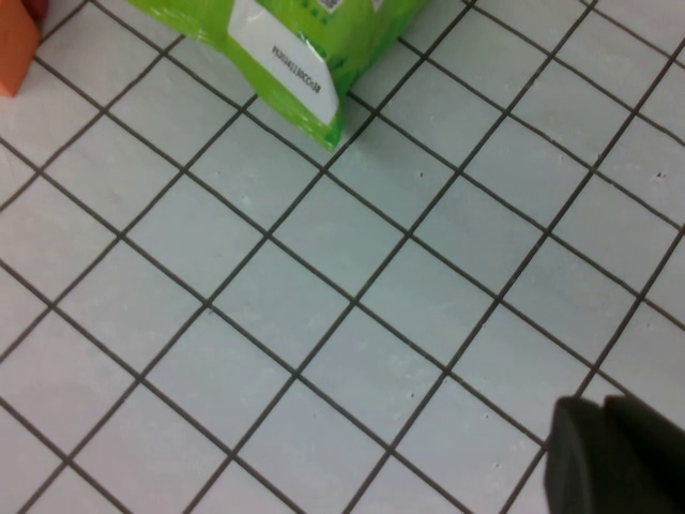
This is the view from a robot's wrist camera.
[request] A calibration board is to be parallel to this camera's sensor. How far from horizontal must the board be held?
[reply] 19 degrees.
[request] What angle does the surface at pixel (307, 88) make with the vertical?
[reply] 25 degrees.
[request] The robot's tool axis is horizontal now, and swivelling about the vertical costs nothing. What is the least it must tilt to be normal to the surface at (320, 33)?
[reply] 78 degrees.
